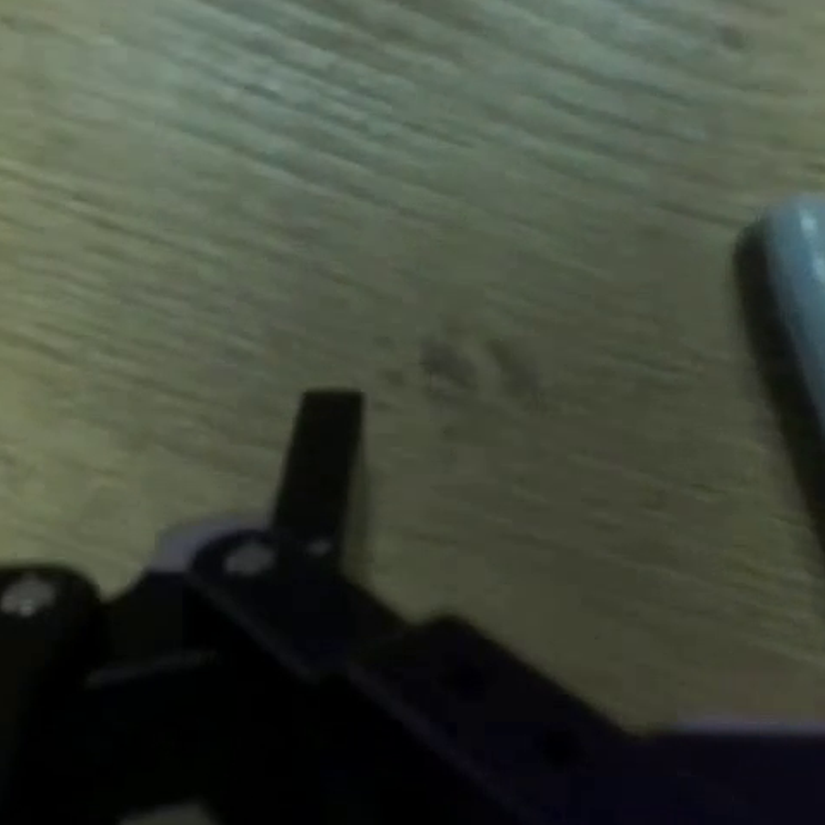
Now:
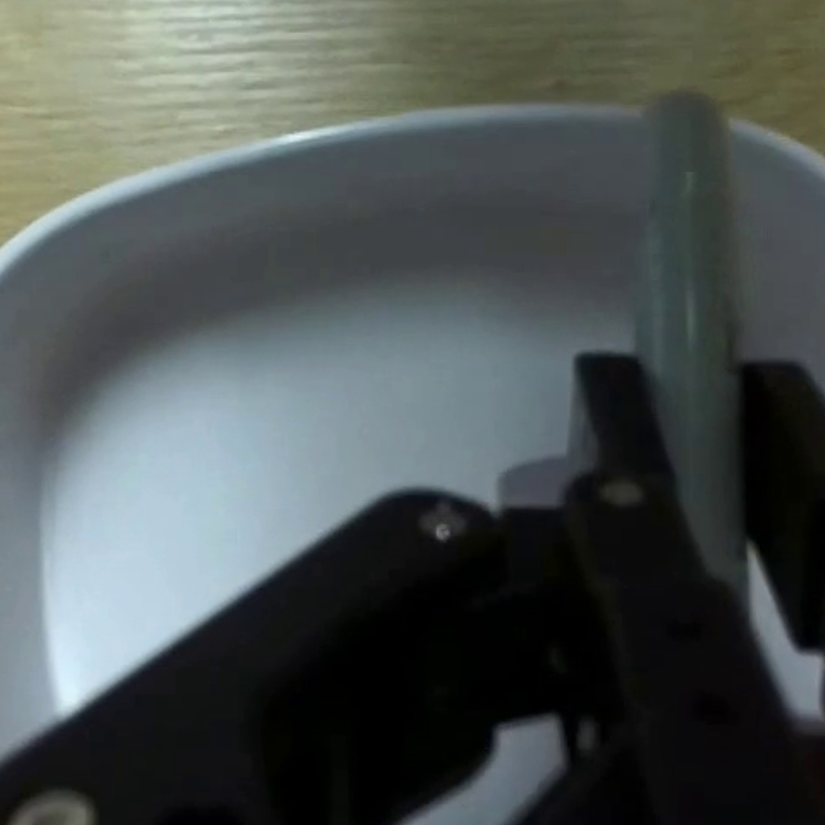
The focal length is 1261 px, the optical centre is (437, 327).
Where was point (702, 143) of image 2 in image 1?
moved
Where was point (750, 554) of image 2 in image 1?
on the gripper
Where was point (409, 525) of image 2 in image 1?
on the gripper
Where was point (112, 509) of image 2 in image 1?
out of view
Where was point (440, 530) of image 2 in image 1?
on the gripper
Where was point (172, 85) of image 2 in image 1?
out of view
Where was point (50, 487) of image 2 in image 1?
out of view
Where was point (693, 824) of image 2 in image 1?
on the gripper
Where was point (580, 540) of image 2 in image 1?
on the gripper
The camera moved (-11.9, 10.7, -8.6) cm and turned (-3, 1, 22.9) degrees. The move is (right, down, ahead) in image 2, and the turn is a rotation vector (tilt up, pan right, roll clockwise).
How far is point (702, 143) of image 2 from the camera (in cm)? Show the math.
In image 1: it moved, so can't triangulate
Estimated depth: about 17.4 cm
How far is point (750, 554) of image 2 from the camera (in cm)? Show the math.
In image 1: it moves with the camera, so can't triangulate
Estimated depth: about 15.7 cm
